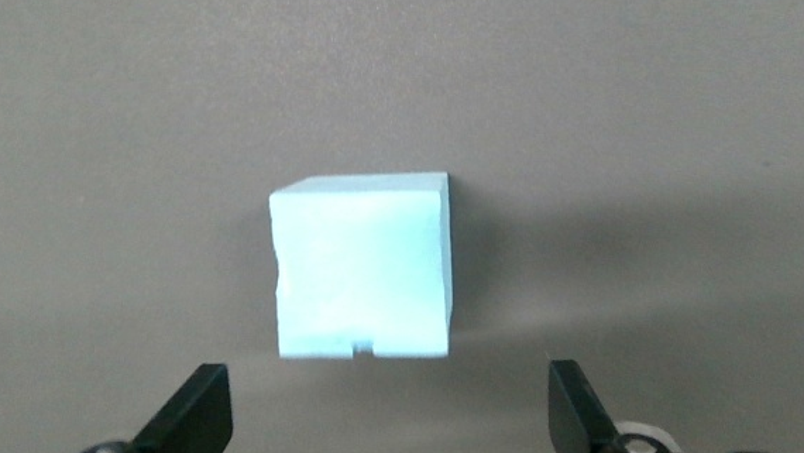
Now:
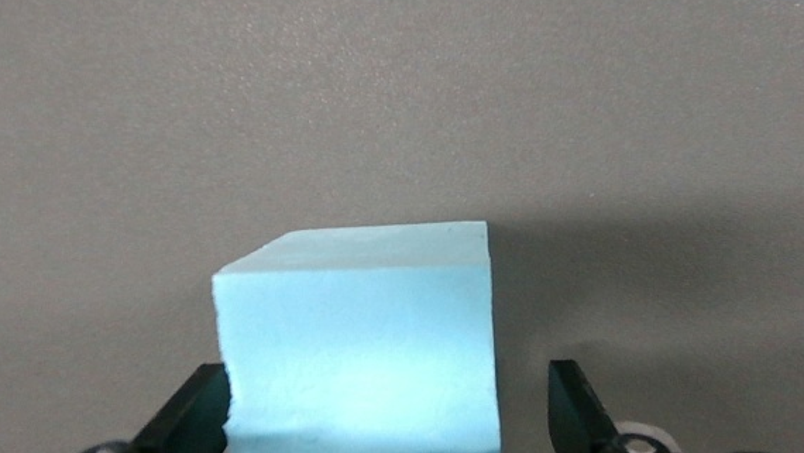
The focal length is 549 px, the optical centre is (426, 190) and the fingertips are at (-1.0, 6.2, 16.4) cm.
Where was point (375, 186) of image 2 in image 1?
[373, 145]
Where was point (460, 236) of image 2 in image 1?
[427, 179]
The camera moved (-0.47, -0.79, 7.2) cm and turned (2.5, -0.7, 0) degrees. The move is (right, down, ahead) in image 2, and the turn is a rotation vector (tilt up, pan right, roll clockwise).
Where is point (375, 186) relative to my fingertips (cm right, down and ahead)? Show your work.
Match in image 1: (373, 145)
Lens distortion: small
Without the rotation = (373, 145) rotated by (-2.5, 0.7, 0) degrees = (380, 169)
Shift in y = 169 - 186 = -17 px
Pixels from centre = 169 - 190 = -21 px
Depth = (focal length · move down - pixels from centre · move ahead) / shift = (549 · (-0.79) - (-21) · 7.2) / (-17) = (-433.71 - (-151.2)) / (-17) = -282.51 / (-17) = 16.6 cm
Right of the camera = (x - centre x) · depth / focal length = (375 - 426) · 16.6 / 549 = -1.5 cm
Down from the camera = (y - centre y) · depth / focal length = (186 - 190) · 16.6 / 549 = -0.1 cm
From the fingertips = (right, down, depth) - fingertips = (-1.5, -0.1, 16.6) - (-1.0, 6.2, 16.4) = (-0.5, -6.3, 0.2) cm
Would closing now pinch that exact spot? no
